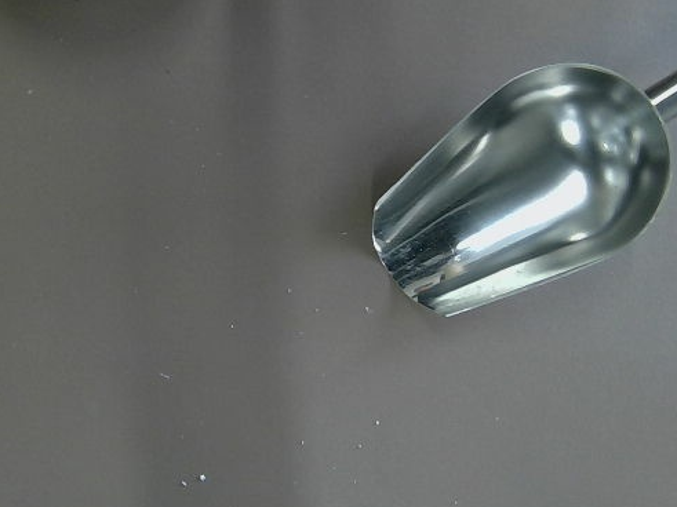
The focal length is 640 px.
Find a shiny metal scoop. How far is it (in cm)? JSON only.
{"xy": [527, 183], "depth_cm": 31.5}
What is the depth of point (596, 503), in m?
0.346
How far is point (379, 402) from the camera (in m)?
0.349
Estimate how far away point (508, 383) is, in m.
0.346
